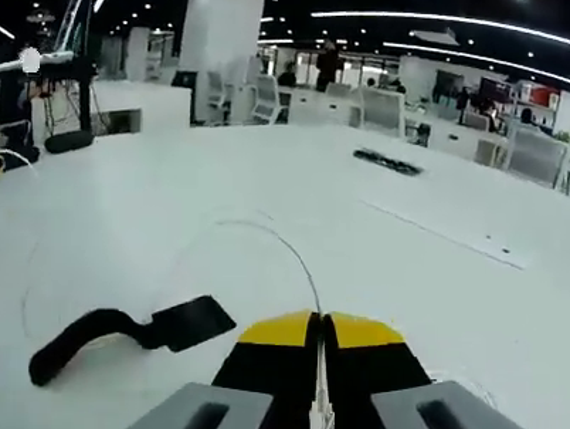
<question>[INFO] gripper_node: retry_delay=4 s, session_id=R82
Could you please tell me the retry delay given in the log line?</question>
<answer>4 s</answer>
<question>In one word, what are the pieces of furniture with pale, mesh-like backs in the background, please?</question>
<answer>Chairs</answer>
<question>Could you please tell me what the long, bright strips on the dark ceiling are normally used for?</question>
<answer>They are normally used to light the room.</answer>
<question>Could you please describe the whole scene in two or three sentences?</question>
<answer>A gripper with yellow and black fingers reaches over a broad white surface, with a thin curved strand near its tips. A black item with a curved handle and a flat, squarish end lies to the left. Behind the surface is a large indoor workspace with a few people in the distance.</answer>
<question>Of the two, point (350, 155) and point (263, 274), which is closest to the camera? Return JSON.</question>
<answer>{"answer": "point (263, 274)"}</answer>
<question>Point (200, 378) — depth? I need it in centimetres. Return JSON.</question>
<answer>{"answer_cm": 13.9}</answer>
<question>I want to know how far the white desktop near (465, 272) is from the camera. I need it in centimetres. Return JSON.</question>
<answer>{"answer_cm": 24.7}</answer>
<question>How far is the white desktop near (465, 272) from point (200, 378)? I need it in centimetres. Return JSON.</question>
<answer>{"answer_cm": 24.4}</answer>
